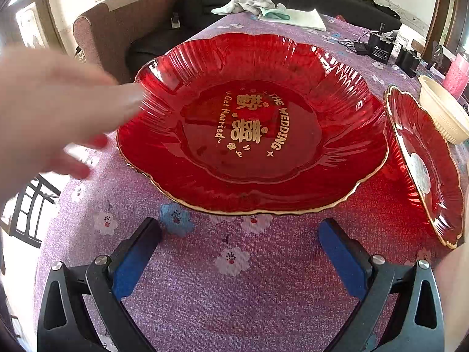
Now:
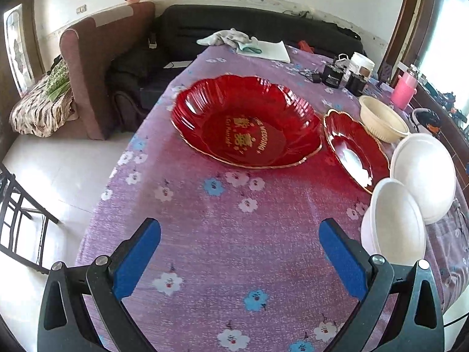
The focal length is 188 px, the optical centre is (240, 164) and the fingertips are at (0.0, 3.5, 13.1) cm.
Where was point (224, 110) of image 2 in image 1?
[222, 83]
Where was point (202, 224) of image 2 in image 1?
[150, 283]
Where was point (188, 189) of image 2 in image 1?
[136, 220]
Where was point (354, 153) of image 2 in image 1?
[421, 160]
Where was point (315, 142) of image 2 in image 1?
[375, 144]
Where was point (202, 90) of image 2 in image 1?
[189, 55]
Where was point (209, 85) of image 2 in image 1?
[200, 48]
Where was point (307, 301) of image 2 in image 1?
out of view
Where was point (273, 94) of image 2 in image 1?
[301, 58]
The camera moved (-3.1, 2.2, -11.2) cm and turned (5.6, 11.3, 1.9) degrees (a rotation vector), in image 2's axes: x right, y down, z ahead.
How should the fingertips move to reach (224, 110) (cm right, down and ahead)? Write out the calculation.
Match in image 1: (222, 83)
Lens distortion: small
With the camera's turn undone = (222, 83) rotated by (-5.6, -11.3, -1.9) degrees = (182, 103)
Shift in x = 182 - 224 = -42 px
Pixels from centre = 182 - 240 = -58 px
Depth = (focal length * move right - pixels from centre * move ahead) / shift = (188 * (-3.1) - (-58) * (-11.2)) / (-42) = (-582.8 - 649.6) / (-42) = -1232.4 / (-42) = 29.3 cm
Right of the camera ≈ -2.4 cm
Down from the camera ≈ -8.6 cm
From the fingertips = (right, down, depth) - fingertips = (-2.4, -8.6, 29.3) - (0.0, 3.5, 13.1) = (-2.4, -12.1, 16.2) cm
Between the fingers? no
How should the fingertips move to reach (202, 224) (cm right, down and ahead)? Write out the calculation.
Match in image 1: (150, 283)
Lens distortion: too large to triangulate
Estimated depth ≈ 18.1 cm
Right of the camera ≈ -3.8 cm
Down from the camera ≈ 6.1 cm
From the fingertips = (right, down, depth) - fingertips = (-3.8, 6.1, 18.1) - (0.0, 3.5, 13.1) = (-3.8, 2.6, 5.0) cm
Between the fingers? no
